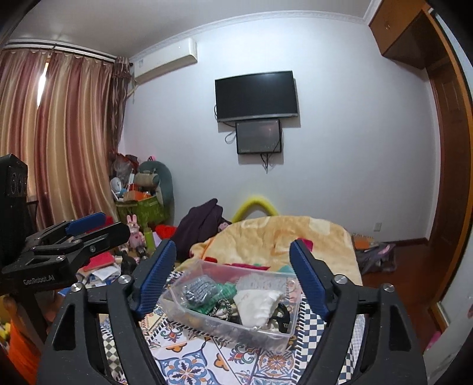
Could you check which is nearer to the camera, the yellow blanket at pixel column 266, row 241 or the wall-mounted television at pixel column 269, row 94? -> The yellow blanket is nearer the lens.
